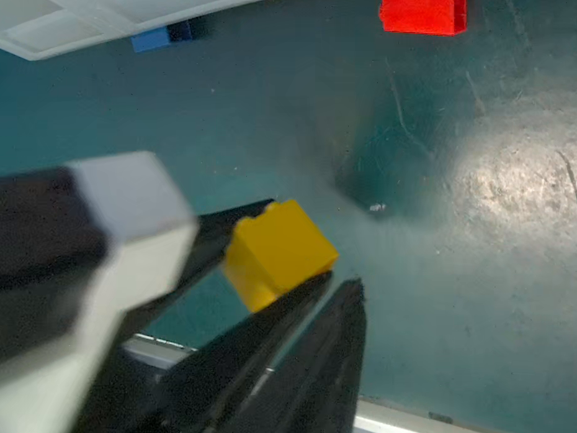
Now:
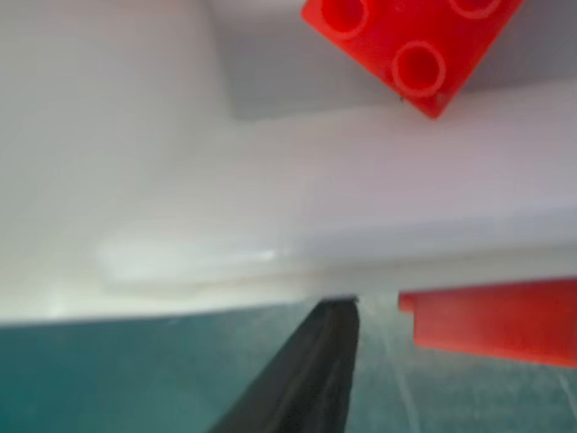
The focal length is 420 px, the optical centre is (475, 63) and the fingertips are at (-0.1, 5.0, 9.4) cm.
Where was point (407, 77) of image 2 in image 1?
out of view
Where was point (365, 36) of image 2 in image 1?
out of view
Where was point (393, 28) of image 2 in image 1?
out of view
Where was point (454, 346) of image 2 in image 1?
[403, 27]
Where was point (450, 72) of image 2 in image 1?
out of view
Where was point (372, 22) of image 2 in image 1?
out of view
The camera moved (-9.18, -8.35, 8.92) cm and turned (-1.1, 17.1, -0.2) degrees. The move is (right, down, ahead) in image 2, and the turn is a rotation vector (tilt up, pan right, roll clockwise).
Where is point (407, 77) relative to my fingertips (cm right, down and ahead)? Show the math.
Same point in image 1: out of view, so can't triangulate
Depth ≈ 7.5 cm
Right of the camera = (x - centre x) · depth / focal length = (407 - 475) · 7.5 / 420 = -1.2 cm
Down from the camera = (y - centre y) · depth / focal length = (77 - 63) · 7.5 / 420 = 0.2 cm
Offset = (right, down, depth) - fingertips = (-1.2, 0.2, 7.5) - (-0.1, 5.0, 9.4) = (-1.1, -4.8, -1.9) cm
Between the fingers? no
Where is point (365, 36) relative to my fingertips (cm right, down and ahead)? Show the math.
Same point in image 1: out of view, so can't triangulate
Depth ≈ 7.5 cm
Right of the camera = (x - centre x) · depth / focal length = (365 - 475) · 7.5 / 420 = -2.0 cm
Down from the camera = (y - centre y) · depth / focal length = (36 - 63) · 7.5 / 420 = -0.5 cm
Offset = (right, down, depth) - fingertips = (-2.0, -0.5, 7.5) - (-0.1, 5.0, 9.4) = (-1.9, -5.5, -1.9) cm
Between the fingers? no
